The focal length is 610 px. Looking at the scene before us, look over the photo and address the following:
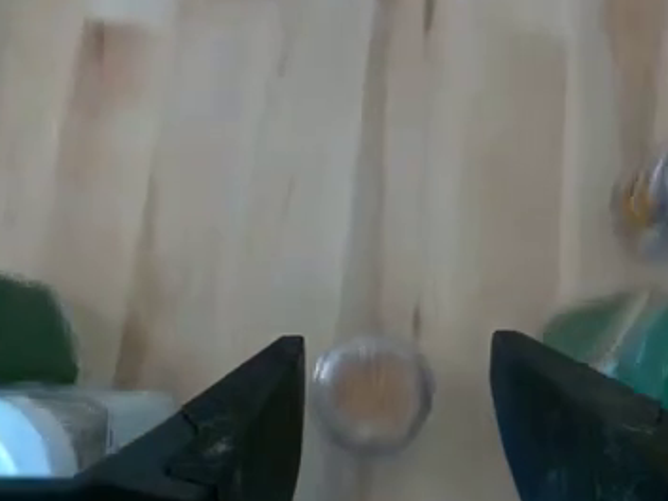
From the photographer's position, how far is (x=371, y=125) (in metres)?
0.27

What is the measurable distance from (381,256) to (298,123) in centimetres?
6.9

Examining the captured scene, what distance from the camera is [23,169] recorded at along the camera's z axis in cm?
26.6

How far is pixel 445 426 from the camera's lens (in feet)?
0.79

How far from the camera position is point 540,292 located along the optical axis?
9.88 inches

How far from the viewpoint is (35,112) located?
271mm

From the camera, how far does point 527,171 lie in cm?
26.1

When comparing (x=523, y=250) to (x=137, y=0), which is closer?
(x=523, y=250)

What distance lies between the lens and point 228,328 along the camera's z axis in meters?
0.25

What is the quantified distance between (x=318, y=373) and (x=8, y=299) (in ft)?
0.37

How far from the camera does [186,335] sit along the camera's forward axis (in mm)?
250

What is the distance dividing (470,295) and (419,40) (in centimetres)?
11.6

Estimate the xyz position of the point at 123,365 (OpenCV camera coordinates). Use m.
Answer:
(-0.085, 0.047, 0.248)

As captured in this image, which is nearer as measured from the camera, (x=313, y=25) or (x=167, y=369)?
(x=167, y=369)

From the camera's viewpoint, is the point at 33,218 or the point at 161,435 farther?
the point at 33,218

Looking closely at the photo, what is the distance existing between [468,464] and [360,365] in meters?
0.06

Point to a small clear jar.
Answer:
(369, 394)

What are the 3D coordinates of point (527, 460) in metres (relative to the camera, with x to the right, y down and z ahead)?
(0.028, 0.031, 0.089)
